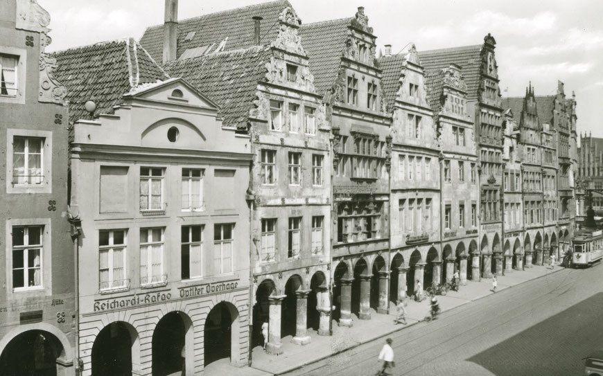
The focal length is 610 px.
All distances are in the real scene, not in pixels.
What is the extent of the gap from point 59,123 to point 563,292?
4173 centimetres

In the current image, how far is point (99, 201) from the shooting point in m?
23.6

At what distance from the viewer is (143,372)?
81.5 ft

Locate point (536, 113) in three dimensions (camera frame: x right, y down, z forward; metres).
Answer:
(25.85, -8.22, 67.19)

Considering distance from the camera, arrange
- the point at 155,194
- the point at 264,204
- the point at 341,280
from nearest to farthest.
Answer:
the point at 155,194
the point at 264,204
the point at 341,280

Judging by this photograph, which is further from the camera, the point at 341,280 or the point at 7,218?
the point at 341,280

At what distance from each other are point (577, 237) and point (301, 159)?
145ft

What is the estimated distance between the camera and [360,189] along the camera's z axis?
124ft

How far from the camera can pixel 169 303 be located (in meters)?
26.0

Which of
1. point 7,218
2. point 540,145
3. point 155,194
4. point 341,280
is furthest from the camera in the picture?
point 540,145

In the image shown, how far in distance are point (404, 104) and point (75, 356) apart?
93.1 ft

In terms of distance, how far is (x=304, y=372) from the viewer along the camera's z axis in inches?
1097

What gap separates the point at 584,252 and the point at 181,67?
157 ft

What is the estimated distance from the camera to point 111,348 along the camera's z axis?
2845 cm

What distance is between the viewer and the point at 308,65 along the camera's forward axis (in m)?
33.3

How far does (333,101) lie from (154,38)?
64.6ft

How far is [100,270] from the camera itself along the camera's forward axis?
2366 centimetres

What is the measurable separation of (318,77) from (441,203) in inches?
645

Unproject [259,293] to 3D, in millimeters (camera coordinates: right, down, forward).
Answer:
(-2323, 5836, 33875)

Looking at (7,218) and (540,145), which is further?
(540,145)

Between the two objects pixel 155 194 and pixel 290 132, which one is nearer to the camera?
pixel 155 194

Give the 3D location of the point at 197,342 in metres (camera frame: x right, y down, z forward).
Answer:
(-4.61, 6.83, 27.03)

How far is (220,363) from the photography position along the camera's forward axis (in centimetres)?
2900
